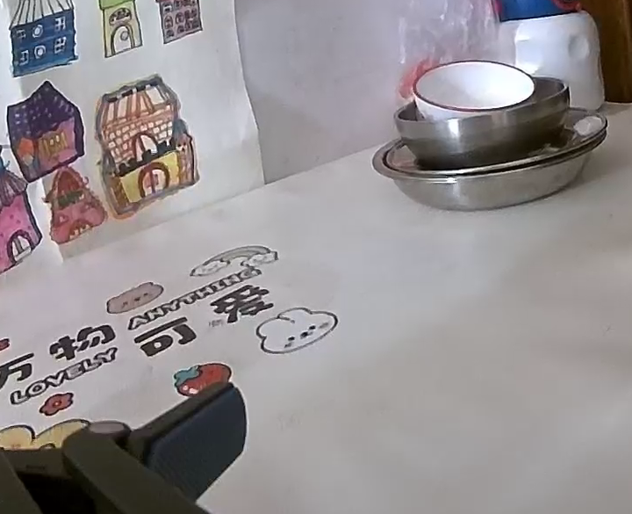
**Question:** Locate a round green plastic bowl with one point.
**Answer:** I can't spot any round green plastic bowl.

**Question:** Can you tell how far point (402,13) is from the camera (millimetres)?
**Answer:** 608 millimeters

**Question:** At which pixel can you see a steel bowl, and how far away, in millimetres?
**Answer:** (482,132), 410 millimeters

